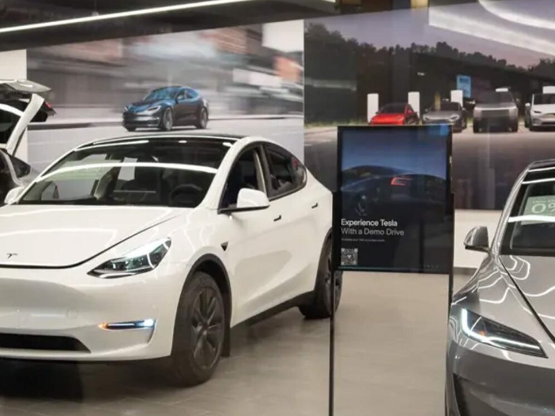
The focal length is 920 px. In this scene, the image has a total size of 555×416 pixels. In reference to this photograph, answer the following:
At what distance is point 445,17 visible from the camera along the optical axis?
11294 millimetres

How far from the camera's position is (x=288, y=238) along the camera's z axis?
20.1 ft

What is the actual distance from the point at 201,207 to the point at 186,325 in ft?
2.48

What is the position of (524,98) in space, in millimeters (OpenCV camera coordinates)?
(2943, -1297, 10863)

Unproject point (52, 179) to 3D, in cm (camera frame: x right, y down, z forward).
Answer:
(-142, -18, 584)

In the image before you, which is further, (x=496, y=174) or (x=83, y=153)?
(x=496, y=174)

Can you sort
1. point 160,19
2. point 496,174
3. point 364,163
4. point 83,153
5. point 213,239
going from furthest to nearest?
point 160,19 → point 496,174 → point 83,153 → point 213,239 → point 364,163

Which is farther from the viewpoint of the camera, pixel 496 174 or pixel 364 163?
pixel 496 174

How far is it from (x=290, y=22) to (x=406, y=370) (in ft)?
25.3

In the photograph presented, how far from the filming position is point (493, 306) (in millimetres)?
3486

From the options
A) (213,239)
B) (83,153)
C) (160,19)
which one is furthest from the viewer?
(160,19)

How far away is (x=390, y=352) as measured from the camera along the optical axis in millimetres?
6128

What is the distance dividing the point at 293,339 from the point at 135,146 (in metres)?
1.79

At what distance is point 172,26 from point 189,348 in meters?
9.23

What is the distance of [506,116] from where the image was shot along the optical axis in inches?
433

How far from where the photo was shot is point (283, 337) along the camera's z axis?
6630 millimetres

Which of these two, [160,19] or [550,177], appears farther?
[160,19]

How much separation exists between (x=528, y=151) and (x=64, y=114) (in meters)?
7.57

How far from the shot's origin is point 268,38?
41.7ft

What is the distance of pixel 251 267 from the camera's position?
5.61 metres

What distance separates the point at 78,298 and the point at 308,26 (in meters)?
8.42

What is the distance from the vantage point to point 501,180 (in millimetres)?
10931

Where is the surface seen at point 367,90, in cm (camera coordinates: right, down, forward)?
(117, -154, 1194)
